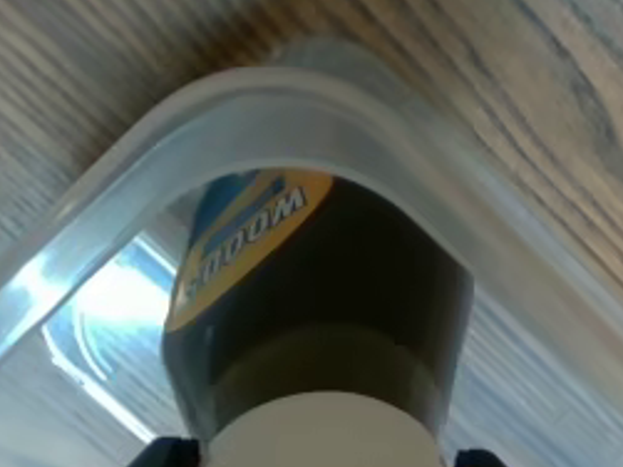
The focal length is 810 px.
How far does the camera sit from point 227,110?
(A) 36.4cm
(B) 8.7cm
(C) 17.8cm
(C) 17.8cm
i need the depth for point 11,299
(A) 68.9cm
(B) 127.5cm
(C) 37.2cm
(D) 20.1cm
(D) 20.1cm
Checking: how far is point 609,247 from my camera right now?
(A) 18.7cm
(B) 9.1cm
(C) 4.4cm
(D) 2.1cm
(A) 18.7cm
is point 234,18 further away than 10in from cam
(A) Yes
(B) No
(B) No
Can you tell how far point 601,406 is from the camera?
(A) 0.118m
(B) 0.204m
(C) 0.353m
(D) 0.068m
(B) 0.204m
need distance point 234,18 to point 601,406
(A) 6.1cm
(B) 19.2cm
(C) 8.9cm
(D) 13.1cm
(D) 13.1cm
